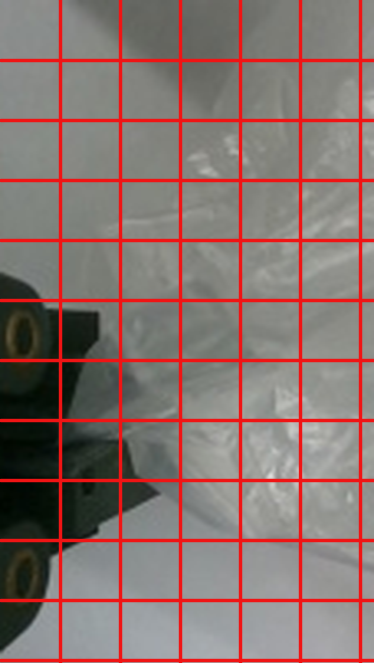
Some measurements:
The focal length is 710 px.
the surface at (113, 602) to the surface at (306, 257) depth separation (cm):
2.5
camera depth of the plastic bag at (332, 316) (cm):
11.8
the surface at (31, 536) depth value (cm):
7.3
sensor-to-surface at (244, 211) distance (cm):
13.3
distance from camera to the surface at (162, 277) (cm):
12.8
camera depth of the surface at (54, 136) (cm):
14.8
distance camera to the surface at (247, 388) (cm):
10.6
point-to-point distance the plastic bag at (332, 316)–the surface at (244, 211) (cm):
2.8
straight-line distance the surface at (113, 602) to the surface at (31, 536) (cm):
8.2
